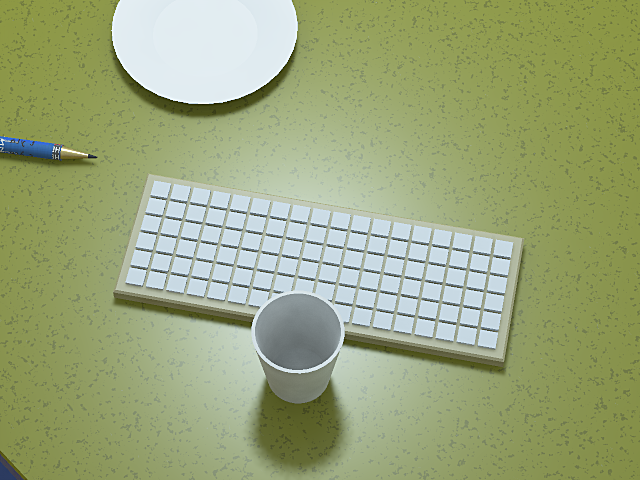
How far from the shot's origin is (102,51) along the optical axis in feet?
6.027

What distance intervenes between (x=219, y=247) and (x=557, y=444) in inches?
13.99

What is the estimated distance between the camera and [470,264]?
170.2 cm

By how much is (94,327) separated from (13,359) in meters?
0.078

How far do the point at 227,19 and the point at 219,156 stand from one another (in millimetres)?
160

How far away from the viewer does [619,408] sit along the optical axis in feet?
5.399

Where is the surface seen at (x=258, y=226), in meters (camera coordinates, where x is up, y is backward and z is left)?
(0.012, -1.718, 0.057)

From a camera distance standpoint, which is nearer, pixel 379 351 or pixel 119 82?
pixel 379 351

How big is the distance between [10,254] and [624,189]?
579 millimetres

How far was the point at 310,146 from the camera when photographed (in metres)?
1.782

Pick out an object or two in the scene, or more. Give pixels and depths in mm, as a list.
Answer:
- plate (204, 45): 1836 mm

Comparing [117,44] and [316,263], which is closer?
[316,263]

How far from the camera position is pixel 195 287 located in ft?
5.528

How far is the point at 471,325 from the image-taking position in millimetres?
1668

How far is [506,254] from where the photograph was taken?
1704mm

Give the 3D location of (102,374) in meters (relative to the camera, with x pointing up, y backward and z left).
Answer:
(-0.120, -1.659, 0.194)

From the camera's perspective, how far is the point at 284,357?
5.460ft

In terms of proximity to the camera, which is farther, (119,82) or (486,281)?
(119,82)
